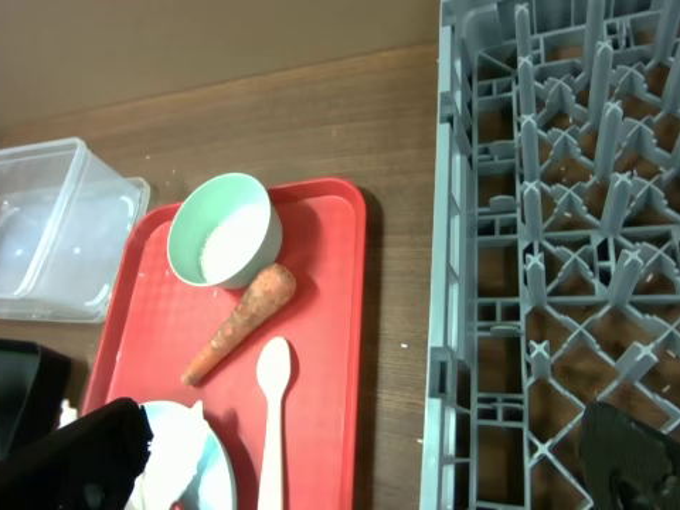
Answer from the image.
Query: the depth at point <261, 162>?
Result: Roughly 526 millimetres.
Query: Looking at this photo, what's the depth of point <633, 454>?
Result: Roughly 75 millimetres.
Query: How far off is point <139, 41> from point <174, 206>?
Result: Roughly 212 millimetres.
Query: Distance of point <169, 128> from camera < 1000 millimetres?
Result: Yes.
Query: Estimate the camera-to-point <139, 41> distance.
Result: Roughly 563 millimetres.
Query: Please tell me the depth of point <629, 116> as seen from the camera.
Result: Roughly 364 millimetres.
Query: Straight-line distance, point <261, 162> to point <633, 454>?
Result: Roughly 492 millimetres.
